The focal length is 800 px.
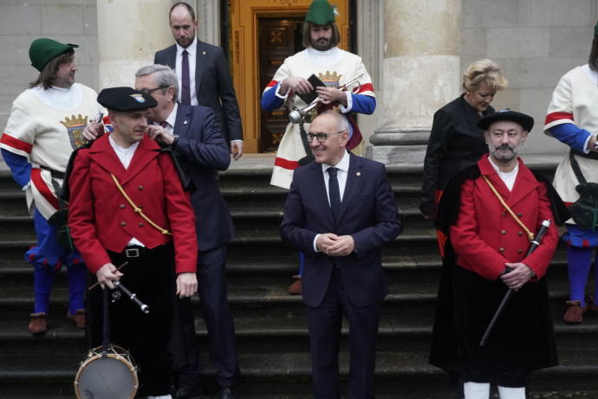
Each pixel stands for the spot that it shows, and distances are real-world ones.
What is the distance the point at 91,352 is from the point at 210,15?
21.4 feet

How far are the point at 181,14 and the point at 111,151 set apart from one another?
5.85ft

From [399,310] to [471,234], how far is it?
1.72 metres

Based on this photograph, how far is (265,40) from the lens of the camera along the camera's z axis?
10695 mm

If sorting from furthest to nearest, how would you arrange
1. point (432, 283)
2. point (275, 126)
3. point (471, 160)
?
point (275, 126) > point (432, 283) > point (471, 160)

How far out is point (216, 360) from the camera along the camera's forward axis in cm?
499

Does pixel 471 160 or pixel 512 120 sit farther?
pixel 471 160

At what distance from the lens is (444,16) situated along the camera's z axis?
24.1ft

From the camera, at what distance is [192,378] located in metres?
4.95

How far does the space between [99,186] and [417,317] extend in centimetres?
270

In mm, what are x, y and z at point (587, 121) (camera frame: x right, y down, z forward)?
(1966, -532, 5488)

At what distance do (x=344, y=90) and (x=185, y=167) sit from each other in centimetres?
125

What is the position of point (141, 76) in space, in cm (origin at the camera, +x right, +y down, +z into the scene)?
(-88, -69, 451)

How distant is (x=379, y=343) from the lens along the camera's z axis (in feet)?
18.3

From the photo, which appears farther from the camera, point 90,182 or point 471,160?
point 471,160

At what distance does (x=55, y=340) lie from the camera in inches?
221

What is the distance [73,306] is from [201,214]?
145 cm

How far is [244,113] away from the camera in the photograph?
10.5 meters

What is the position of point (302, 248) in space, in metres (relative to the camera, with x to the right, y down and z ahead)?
(0.02, 0.27, 4.36)

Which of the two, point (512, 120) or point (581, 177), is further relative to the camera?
point (581, 177)

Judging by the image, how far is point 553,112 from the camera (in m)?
5.55

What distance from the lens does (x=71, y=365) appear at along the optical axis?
5.45 meters

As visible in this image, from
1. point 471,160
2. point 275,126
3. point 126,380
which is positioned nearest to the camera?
point 126,380
